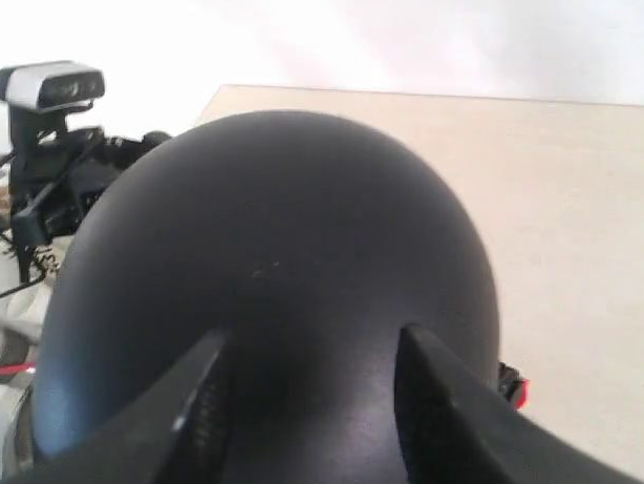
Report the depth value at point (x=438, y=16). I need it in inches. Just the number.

24.4

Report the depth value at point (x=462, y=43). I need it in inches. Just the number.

25.2

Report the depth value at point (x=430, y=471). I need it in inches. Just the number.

3.7

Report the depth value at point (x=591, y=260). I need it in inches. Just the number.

20.5

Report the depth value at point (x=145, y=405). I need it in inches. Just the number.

3.2

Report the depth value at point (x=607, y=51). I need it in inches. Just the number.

21.1

